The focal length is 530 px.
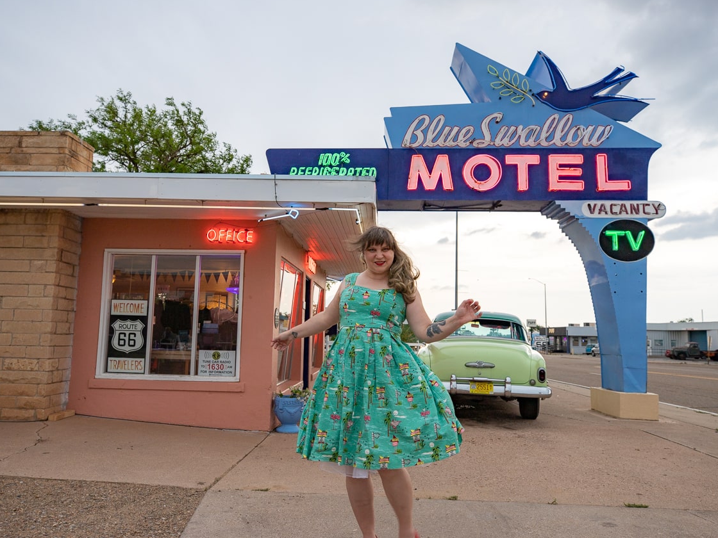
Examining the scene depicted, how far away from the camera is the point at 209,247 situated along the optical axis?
6.95m

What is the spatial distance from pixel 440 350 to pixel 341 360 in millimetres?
5426

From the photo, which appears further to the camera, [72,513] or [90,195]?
[90,195]

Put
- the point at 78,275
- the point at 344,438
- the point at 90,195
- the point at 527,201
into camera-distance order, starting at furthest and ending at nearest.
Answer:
the point at 527,201
the point at 78,275
the point at 90,195
the point at 344,438

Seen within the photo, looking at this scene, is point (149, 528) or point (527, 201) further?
point (527, 201)

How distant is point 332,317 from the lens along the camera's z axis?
3001mm

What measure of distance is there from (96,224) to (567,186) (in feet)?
22.6

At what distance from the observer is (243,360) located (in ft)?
22.2

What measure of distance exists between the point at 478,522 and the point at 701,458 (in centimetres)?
361

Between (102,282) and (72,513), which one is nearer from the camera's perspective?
(72,513)

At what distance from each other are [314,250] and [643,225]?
5426 millimetres

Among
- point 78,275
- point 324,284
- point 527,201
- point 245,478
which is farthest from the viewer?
point 324,284

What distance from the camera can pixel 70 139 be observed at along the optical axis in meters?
6.81

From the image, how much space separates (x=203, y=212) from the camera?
6.61 m

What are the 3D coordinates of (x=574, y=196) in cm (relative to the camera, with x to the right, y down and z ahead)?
(335, -113, 835)

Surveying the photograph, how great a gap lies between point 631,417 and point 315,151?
6.55 m

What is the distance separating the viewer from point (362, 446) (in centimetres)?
252

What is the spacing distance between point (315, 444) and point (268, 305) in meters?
4.32

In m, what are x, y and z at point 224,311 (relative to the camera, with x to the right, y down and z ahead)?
(-1.77, 0.56, 7.00)

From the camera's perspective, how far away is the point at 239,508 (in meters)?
3.67

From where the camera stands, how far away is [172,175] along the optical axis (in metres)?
5.88

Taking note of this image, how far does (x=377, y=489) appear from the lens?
4424 millimetres

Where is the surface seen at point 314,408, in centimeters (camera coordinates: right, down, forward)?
(-23, 71, 272)
